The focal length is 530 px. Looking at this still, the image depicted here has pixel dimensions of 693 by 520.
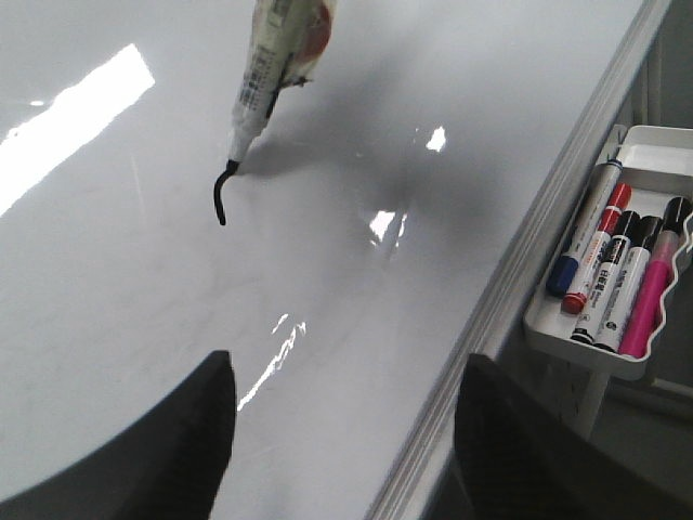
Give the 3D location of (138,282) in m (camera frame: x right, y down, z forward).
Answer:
(-0.076, 0.016, 0.195)

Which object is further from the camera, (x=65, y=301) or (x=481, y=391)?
(x=65, y=301)

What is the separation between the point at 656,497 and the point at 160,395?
0.158 metres

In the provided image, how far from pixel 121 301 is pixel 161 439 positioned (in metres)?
0.126

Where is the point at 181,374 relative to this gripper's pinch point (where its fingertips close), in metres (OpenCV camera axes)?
(-0.058, 0.015, 0.074)

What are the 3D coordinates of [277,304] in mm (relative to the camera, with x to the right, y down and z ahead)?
(-27, 26, 211)

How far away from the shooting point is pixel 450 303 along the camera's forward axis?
0.240 metres

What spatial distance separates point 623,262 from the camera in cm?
43.4

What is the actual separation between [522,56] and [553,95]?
0.030 meters

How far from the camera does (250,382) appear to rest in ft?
0.647

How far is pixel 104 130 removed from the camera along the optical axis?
21.0cm

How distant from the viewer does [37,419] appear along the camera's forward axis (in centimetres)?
17.0

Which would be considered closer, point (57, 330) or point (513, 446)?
point (513, 446)

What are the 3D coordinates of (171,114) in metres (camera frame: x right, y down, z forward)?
(-0.073, -0.052, 0.223)

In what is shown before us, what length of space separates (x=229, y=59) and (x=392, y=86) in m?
0.082

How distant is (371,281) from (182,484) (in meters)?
0.158

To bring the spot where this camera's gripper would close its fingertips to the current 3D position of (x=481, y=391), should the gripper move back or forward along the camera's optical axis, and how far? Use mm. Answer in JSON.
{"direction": "back", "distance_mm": 21}

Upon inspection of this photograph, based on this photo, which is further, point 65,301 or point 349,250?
point 349,250

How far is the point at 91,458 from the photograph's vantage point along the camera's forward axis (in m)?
0.072

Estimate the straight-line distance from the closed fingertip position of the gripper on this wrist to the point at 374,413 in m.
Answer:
0.101

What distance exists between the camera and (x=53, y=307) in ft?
0.600

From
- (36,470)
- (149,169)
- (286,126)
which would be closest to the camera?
(36,470)

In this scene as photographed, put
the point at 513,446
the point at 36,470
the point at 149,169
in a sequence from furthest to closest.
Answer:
the point at 149,169
the point at 36,470
the point at 513,446

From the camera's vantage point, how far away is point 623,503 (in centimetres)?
6.5

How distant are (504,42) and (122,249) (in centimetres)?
24.2

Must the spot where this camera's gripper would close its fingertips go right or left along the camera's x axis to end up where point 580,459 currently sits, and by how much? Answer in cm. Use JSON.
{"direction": "right", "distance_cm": 3.3}

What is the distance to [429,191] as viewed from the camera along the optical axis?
0.847 ft
